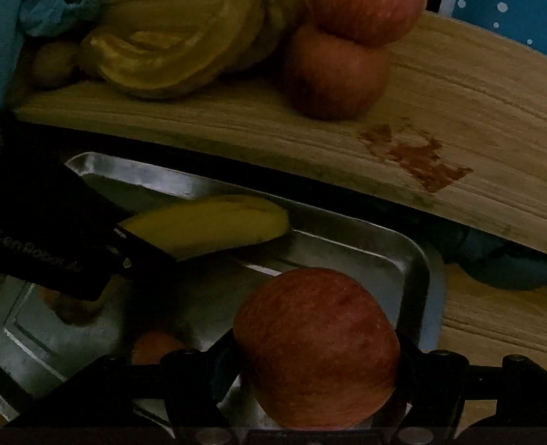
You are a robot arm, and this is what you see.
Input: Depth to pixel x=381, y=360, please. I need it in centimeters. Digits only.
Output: 9.4
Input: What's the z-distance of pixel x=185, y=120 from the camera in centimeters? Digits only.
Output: 21.1
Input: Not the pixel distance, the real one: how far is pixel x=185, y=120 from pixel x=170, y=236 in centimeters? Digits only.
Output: 8.2
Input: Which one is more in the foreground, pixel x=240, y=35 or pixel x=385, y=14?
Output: pixel x=385, y=14
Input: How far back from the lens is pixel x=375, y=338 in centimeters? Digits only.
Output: 9.7
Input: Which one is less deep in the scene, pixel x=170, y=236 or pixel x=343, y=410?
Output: pixel x=343, y=410
